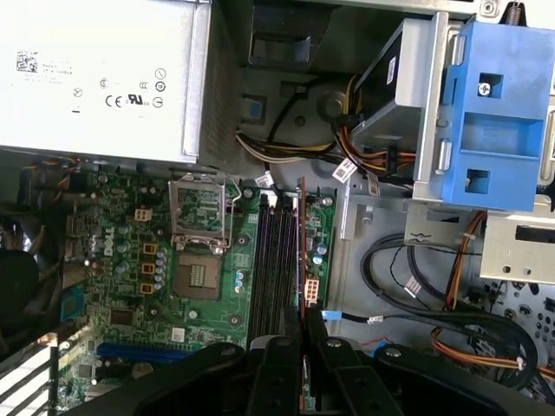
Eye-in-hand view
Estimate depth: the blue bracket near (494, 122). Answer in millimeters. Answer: 159
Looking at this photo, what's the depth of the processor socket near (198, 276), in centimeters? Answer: 32
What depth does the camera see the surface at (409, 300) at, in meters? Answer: 0.33
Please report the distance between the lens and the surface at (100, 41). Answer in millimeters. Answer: 163
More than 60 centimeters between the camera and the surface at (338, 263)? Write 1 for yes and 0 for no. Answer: 0
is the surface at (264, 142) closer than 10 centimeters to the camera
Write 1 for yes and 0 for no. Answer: 0
